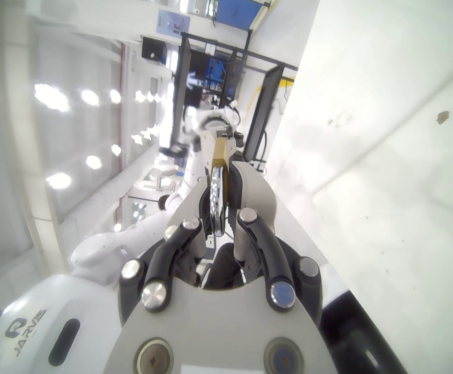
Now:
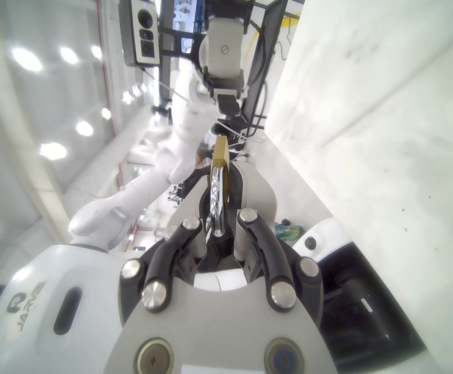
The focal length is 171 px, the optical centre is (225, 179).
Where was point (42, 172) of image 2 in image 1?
[44, 200]
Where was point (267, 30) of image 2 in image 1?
[266, 90]
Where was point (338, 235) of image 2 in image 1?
[338, 281]
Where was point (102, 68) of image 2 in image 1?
[118, 110]
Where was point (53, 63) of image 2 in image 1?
[73, 102]
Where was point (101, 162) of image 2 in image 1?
[103, 195]
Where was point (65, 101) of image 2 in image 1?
[79, 136]
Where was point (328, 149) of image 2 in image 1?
[318, 196]
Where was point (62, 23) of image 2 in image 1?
[88, 70]
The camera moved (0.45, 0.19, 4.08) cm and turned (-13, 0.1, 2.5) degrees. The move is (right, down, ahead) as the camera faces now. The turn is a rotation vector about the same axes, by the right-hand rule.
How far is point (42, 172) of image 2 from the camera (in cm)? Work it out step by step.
Match in image 1: (44, 200)
Lens distortion: too large to triangulate
Estimated depth ~ 291.2 cm
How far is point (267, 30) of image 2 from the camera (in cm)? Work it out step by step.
Match in image 1: (266, 90)
Lens distortion: too large to triangulate
Estimated depth ~ 114.8 cm
